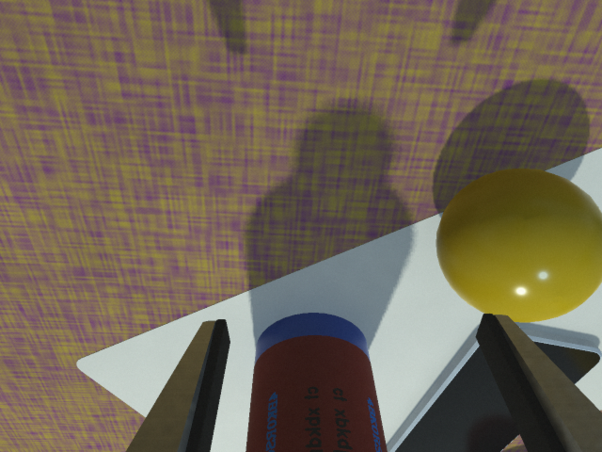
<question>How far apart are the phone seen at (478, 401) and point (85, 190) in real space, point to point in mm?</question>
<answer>247 millimetres</answer>
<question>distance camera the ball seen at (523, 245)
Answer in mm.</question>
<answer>121 millimetres</answer>
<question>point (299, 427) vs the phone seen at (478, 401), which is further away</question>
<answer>the phone seen at (478, 401)</answer>
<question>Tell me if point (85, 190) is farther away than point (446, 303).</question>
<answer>no</answer>
